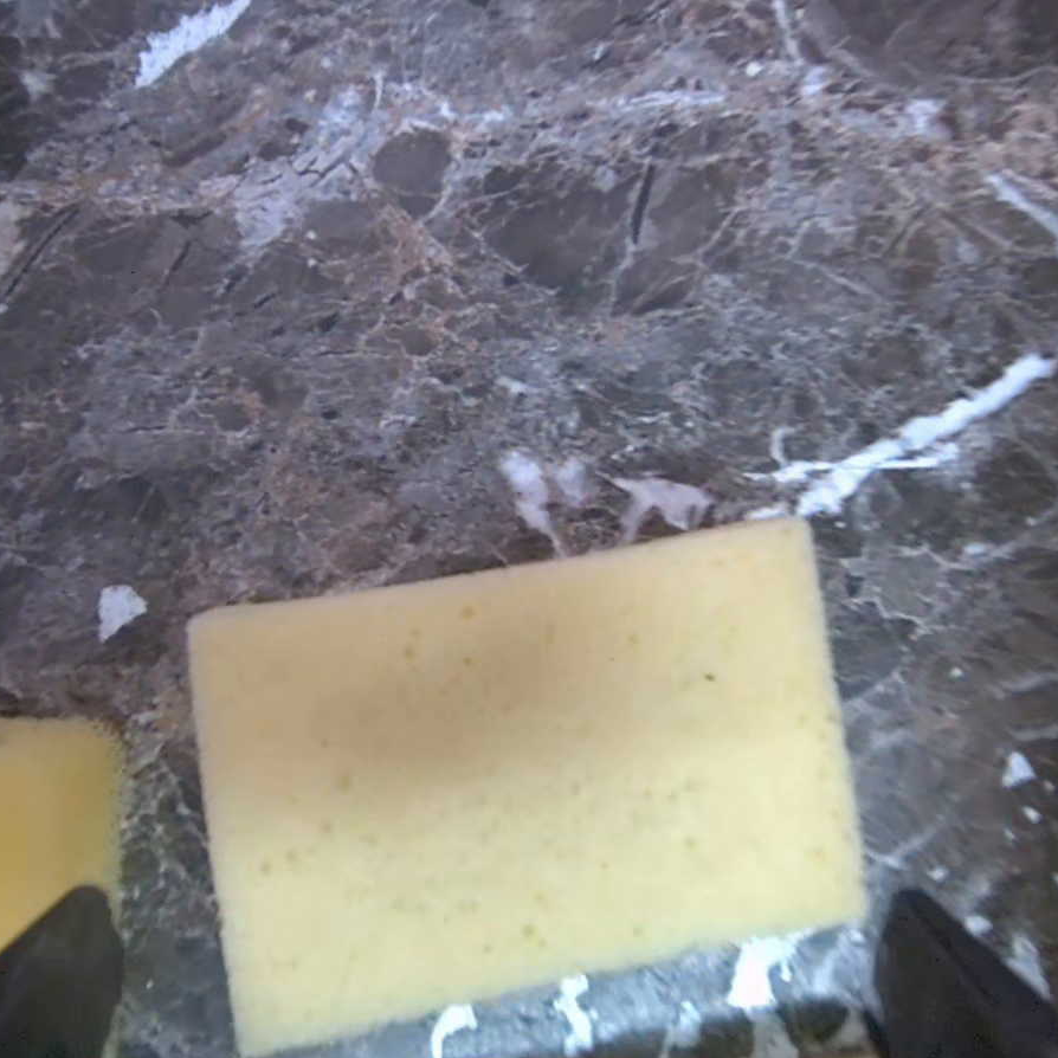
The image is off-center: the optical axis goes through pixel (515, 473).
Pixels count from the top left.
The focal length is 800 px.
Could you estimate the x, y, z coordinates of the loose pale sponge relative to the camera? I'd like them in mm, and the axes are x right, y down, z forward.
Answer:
(6, 46, 141)
